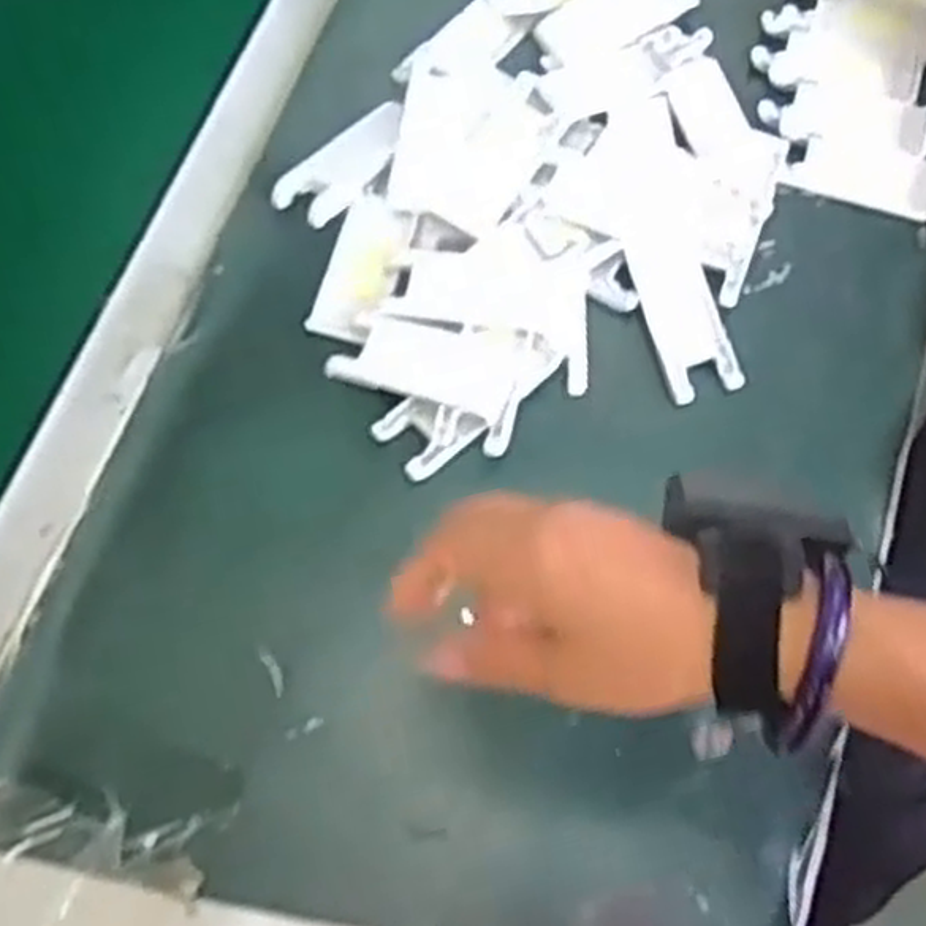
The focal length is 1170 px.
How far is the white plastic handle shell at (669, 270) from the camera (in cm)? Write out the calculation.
Edges: (615, 114), (693, 399)
Physical size ≈ 17.1 cm
Size in pixels = √((693 - 615)² + (399 - 114)²) = 295 px
Distance = focal length × physical size / size in pixels = 1170 × 17.1 / 295 = 67.8 cm
